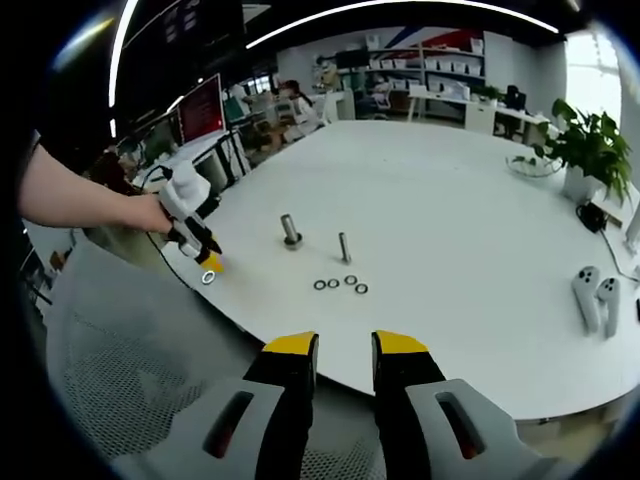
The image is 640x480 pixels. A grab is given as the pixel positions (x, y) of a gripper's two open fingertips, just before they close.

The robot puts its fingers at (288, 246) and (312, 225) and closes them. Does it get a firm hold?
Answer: No

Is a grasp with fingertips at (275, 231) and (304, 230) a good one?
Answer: Yes

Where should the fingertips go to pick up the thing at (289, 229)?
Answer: [[277, 240], [301, 220]]

